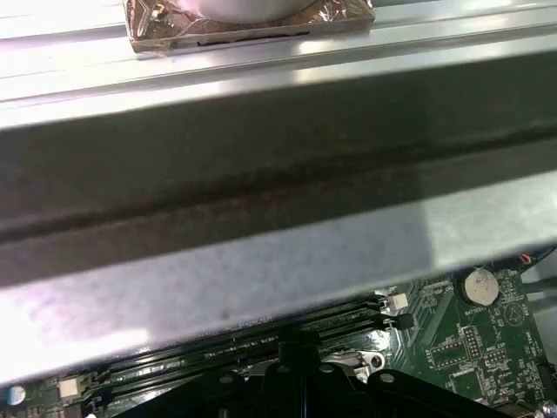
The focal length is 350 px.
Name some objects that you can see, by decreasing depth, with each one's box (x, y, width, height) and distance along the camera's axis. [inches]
- clear plastic package: [124, 0, 251, 52], 8.2 in
- green circuit board: [384, 270, 163, 137], 7.3 in
- white round object: [464, 268, 36, 39], 7.3 in
- white round object: [7, 386, 19, 20], 5.8 in

